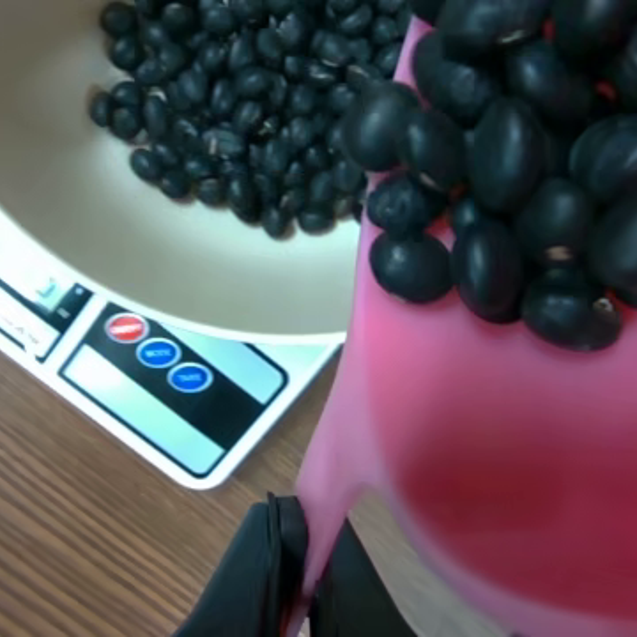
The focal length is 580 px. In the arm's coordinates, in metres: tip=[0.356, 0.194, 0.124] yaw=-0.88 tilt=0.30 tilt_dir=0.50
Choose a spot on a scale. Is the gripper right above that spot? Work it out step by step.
Scale: pixel (188, 391)
Where the gripper would land: (281, 372)
Error right in the image ≈ -0.034 m
Error up in the image ≈ -0.008 m
Image right, in the arm's axes = (cos(yaw), sin(yaw)) = (cos(-0.88), sin(-0.88)) = (0.637, -0.771)
Image up, in the arm's axes = (-sin(yaw), cos(yaw)) = (0.771, 0.637)
Move = error right * image right + error up * image up = -0.034 * (0.637, -0.771) + (-0.008) * (0.771, 0.637) = (-0.028, 0.021) m
New position = tip + move = (0.356, 0.194) + (-0.028, 0.021) = (0.328, 0.215) m
Distance to move = sqrt((-0.028)^2 + 0.021^2) = 0.035 m
Lined up (within 0.02 m)? 0.035 >= 0.02, so no
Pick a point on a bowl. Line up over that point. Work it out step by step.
Bowl: pixel (4, 68)
Where the gripper would land: (281, 372)
Error right in the image ≈ -0.069 m
Error up in the image ≈ 0.089 m
Image right, in the arm's axes = (cos(yaw), sin(yaw)) = (cos(-0.88), sin(-0.88)) = (0.637, -0.771)
Image up, in the arm's axes = (-sin(yaw), cos(yaw)) = (0.771, 0.637)
Move = error right * image right + error up * image up = -0.069 * (0.637, -0.771) + 0.089 * (0.771, 0.637) = (0.025, 0.110) m
New position = tip + move = (0.356, 0.194) + (0.025, 0.110) = (0.381, 0.304) m
Distance to move = sqrt(0.025^2 + 0.110^2) = 0.113 m
Lined up before moving (within 0.02 m)? 0.113 >= 0.02, so no
